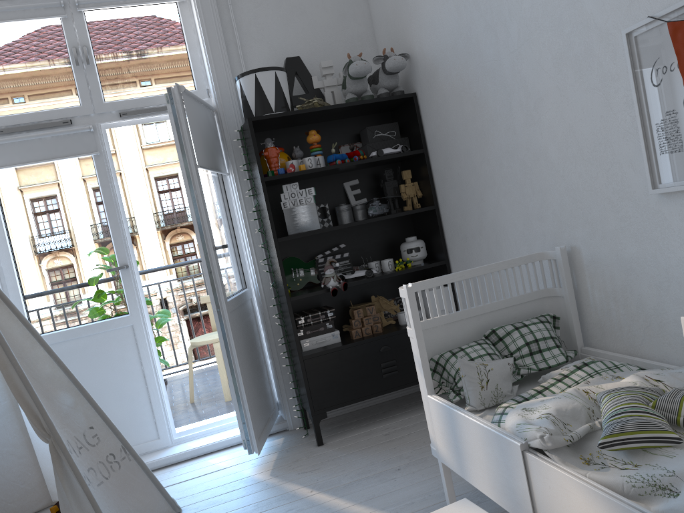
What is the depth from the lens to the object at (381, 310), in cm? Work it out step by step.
Edges: (350, 314), (400, 309)
Real size parallel to the image plane ≈ 28.3 cm
Apparent size = √((400 - 350)² + (314 - 309)²) = 50 px
Focal length ≈ 590 px
Depth = focal length · real size / apparent size = 590 · 28.3 / 50 = 333.9 cm
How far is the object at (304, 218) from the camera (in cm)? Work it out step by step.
Edges: (285, 222), (318, 216)
Real size parallel to the image plane ≈ 17.3 cm
Apparent size = √((318 - 285)² + (222 - 216)²) = 34 px
Depth = focal length · real size / apparent size = 590 · 17.3 / 34 = 300.2 cm
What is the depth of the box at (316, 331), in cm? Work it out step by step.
Edges: (297, 334), (334, 324)
Real size parallel to the image plane ≈ 20.4 cm
Apparent size = √((334 - 297)² + (334 - 324)²) = 38 px
Depth = focal length · real size / apparent size = 590 · 20.4 / 38 = 316.7 cm
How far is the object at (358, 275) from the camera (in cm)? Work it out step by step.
Edges: (337, 275), (373, 271)
Real size parallel to the image plane ≈ 19.3 cm
Apparent size = √((373 - 337)² + (275 - 271)²) = 36 px
Depth = focal length · real size / apparent size = 590 · 19.3 / 36 = 316.3 cm
